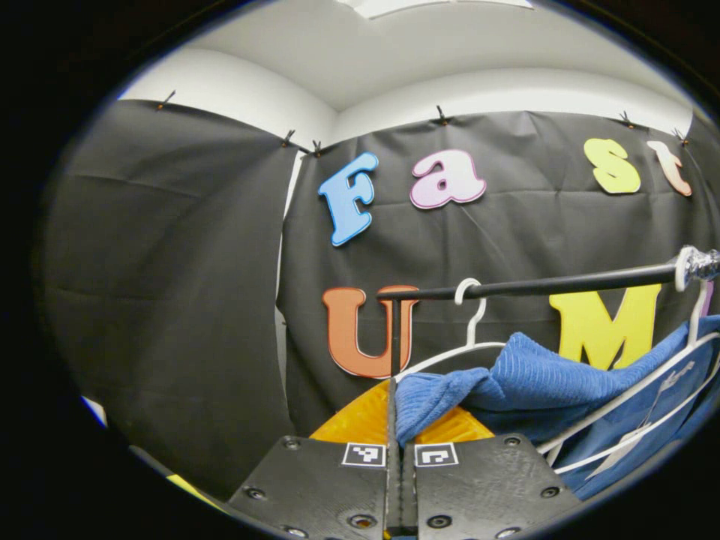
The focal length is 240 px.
Input: Let me know the depth of the surface at (482, 247).
Output: It's about 497 mm away.
Input: Checking: how far is the surface at (574, 249) from my camera right now?
Output: Its depth is about 372 mm.
Input: distance from camera to the surface at (434, 261)?
Output: Maybe 553 mm.
